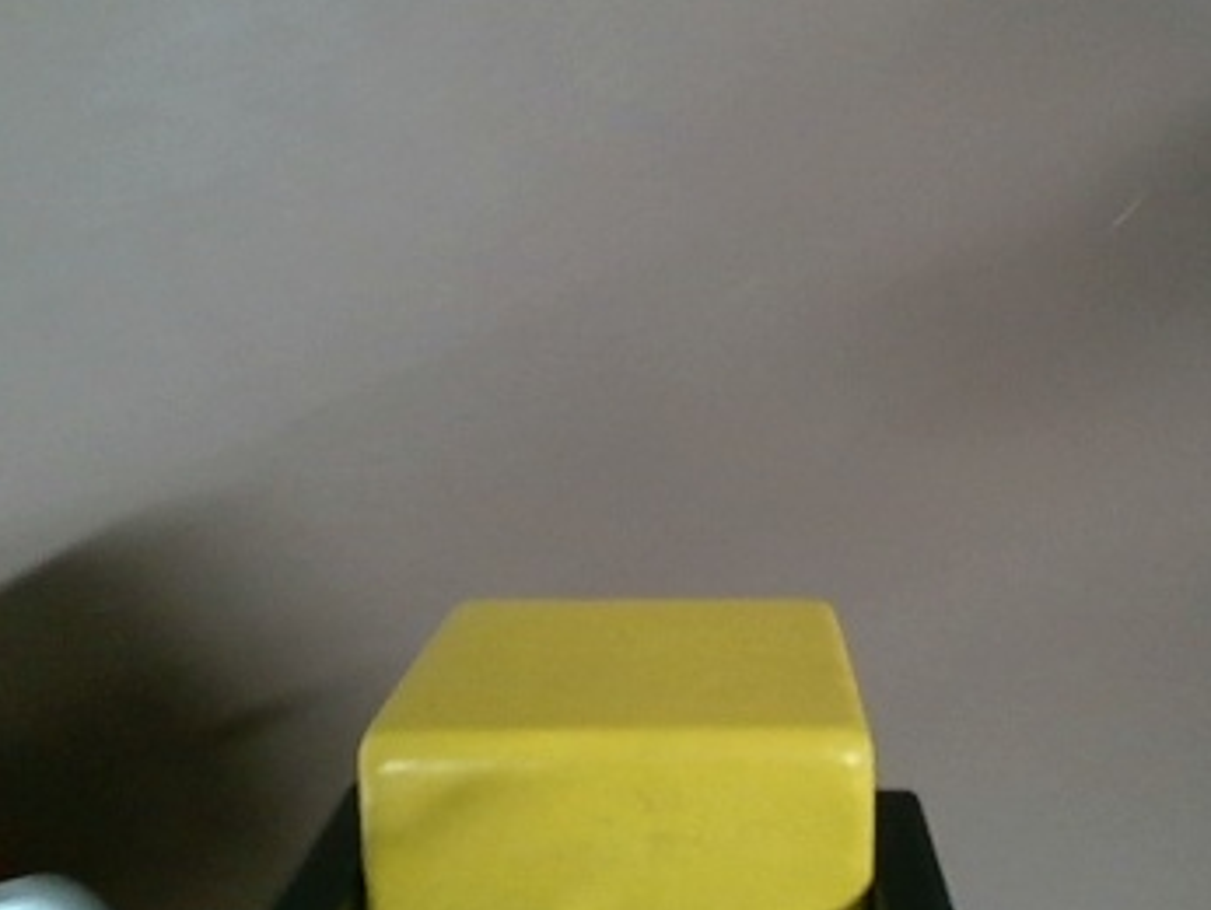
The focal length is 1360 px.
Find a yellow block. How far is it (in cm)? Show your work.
Pixel: (617, 789)
Endpoints: (372, 899), (862, 899)
Apparent size = 862 - 372 = 490 px
True size ≈ 4.9 cm
Distance = focal length * true size / apparent size = 1360 * 4.9 / 490 = 13.6 cm
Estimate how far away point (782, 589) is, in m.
0.503
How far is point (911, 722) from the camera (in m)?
0.517
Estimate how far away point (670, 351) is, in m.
0.476
